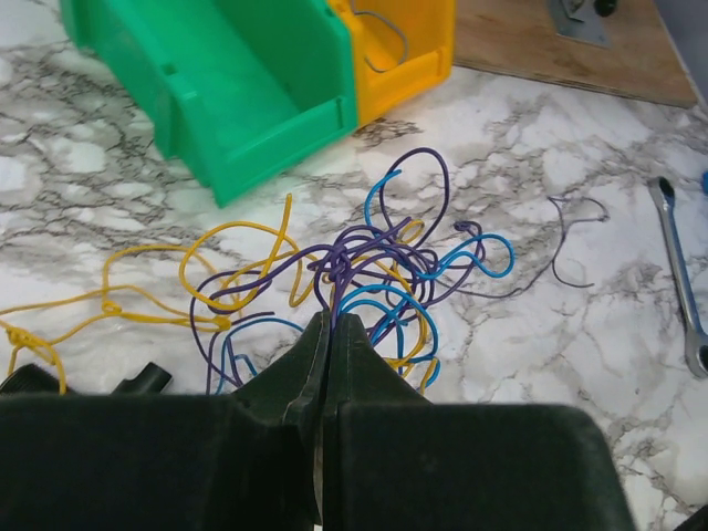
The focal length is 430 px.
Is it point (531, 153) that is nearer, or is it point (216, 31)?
point (216, 31)

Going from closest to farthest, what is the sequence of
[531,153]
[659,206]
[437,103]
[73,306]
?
1. [73,306]
2. [437,103]
3. [531,153]
4. [659,206]

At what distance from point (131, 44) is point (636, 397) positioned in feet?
1.525

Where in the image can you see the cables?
[365,266]

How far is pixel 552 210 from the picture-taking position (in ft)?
1.367

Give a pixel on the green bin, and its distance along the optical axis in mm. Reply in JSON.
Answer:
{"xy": [221, 79], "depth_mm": 309}

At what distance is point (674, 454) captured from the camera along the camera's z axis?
380 millimetres

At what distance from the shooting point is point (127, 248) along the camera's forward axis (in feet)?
0.819

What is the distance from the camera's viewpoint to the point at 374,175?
1.120 feet

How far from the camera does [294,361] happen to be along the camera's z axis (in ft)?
0.322

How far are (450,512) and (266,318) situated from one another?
250 mm

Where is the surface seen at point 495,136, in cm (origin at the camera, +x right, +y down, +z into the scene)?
(13.3, -13.0, 41.7)

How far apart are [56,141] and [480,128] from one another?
34.0 centimetres

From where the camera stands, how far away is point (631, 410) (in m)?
0.375

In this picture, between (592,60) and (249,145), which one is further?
(592,60)

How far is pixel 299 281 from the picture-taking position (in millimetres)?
286

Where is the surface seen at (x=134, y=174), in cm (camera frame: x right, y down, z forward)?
(-13.7, -5.9, 26.5)

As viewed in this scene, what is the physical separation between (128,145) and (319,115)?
0.121 metres

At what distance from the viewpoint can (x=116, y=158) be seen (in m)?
0.263
